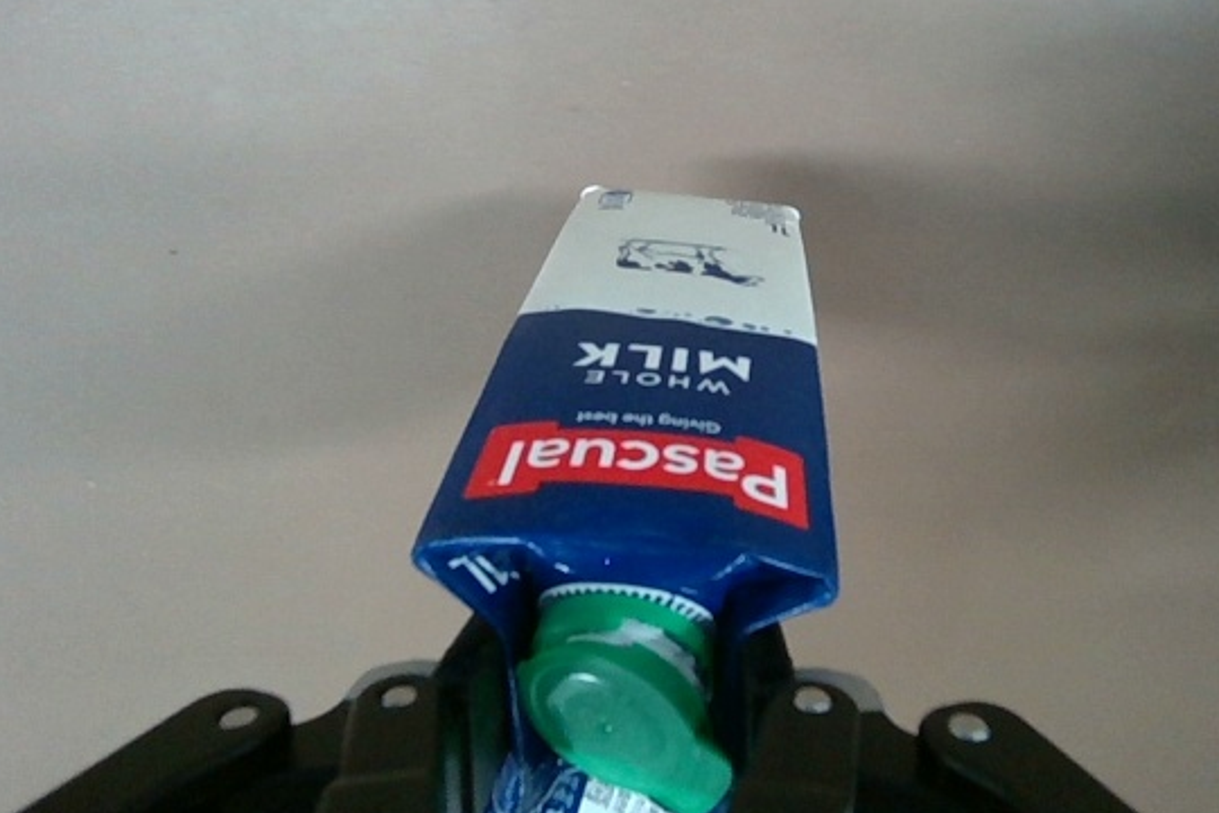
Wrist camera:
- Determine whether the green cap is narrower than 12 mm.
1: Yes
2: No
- 2
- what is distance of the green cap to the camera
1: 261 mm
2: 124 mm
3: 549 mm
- 2
